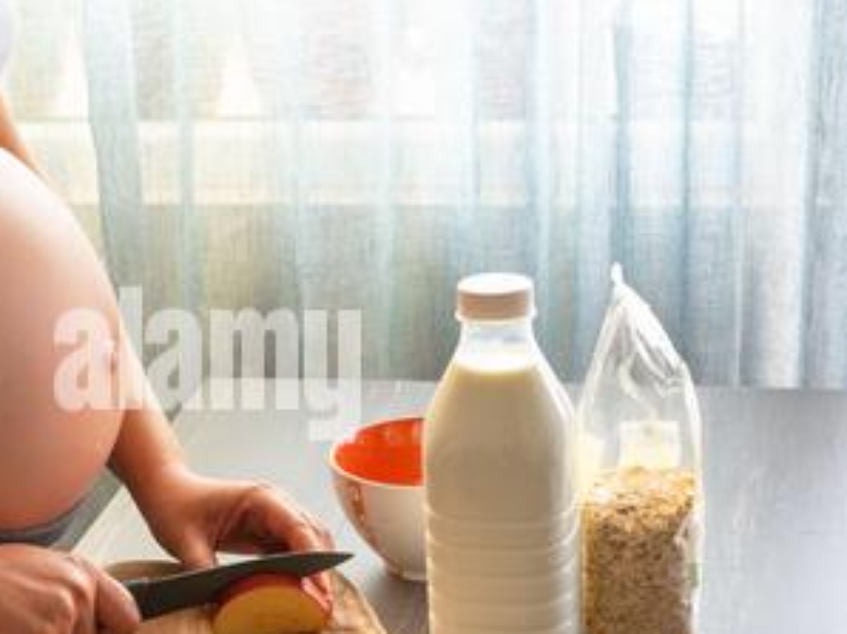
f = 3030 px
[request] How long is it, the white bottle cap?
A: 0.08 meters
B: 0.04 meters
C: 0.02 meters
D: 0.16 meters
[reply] B
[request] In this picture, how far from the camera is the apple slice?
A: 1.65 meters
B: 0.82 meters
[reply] A
